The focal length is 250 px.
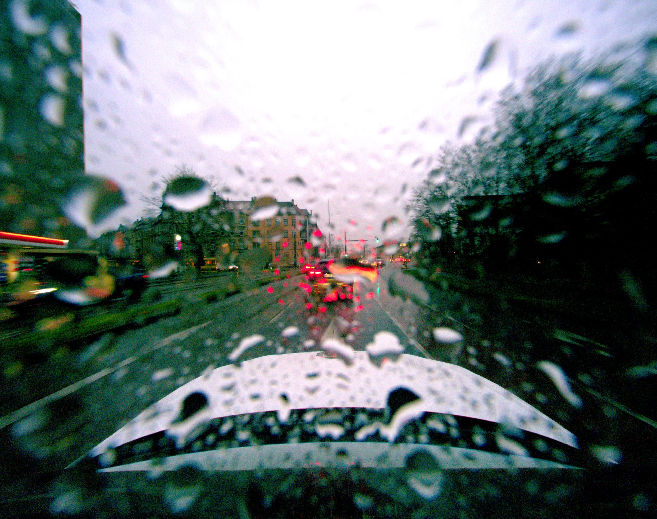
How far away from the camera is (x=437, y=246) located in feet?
93.0

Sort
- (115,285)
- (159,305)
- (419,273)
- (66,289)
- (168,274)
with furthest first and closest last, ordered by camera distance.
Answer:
(168,274), (419,273), (115,285), (66,289), (159,305)

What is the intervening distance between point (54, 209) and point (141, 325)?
46.5 metres

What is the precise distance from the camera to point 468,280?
14747 millimetres

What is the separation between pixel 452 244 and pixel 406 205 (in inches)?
257

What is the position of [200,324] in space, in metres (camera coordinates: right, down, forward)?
(-3.37, 1.68, 6.27)

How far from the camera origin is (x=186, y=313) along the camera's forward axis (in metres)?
7.59

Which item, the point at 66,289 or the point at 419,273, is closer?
the point at 66,289

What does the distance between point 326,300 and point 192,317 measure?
438 centimetres

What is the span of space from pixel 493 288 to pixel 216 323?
1139cm

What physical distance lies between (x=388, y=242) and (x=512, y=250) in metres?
14.4

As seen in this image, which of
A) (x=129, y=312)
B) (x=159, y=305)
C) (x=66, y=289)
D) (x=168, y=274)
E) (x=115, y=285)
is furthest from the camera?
(x=168, y=274)

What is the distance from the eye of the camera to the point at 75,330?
517cm

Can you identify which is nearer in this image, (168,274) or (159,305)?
(159,305)

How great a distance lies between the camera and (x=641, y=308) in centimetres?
632

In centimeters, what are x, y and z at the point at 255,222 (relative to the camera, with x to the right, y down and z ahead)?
(-2230, -999, 7082)

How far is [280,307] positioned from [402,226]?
82.2ft

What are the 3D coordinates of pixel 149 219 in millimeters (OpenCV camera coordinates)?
(-24779, -5199, 33151)

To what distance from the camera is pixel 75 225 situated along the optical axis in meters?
38.1

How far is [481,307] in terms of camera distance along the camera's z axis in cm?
791

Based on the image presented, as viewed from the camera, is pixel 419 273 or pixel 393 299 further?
pixel 419 273

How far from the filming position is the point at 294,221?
72572 mm

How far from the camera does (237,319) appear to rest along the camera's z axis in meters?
6.72
